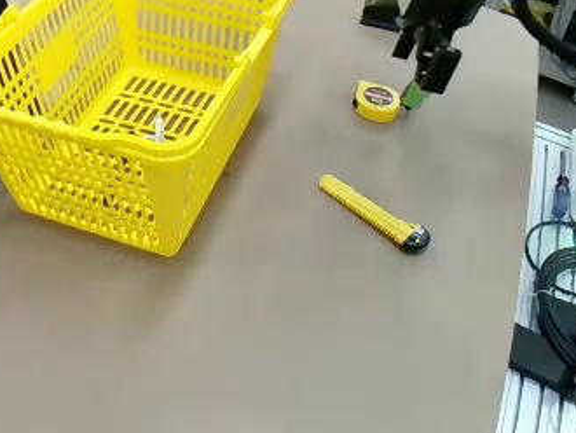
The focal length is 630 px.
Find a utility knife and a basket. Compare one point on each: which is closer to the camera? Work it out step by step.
Utility knife: at (372, 213), depth: about 68.5 cm
Basket: at (128, 82), depth: about 79.1 cm
Depths: 68.5 < 79.1
Closer: utility knife
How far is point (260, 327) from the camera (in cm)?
60.3
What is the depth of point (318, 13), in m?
0.943
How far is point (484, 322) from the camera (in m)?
0.631
